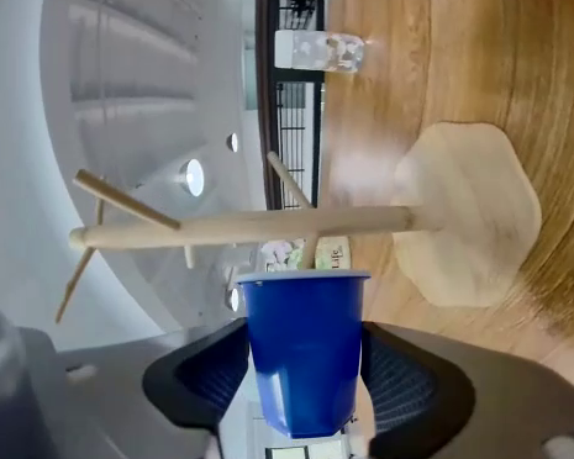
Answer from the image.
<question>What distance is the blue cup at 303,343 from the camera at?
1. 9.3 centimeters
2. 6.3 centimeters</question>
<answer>2</answer>
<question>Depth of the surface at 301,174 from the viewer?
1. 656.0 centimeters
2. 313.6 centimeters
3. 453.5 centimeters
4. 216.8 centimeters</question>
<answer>1</answer>
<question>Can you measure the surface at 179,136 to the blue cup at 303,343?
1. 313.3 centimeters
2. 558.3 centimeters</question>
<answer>2</answer>
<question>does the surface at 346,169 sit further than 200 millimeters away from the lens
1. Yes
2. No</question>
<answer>1</answer>
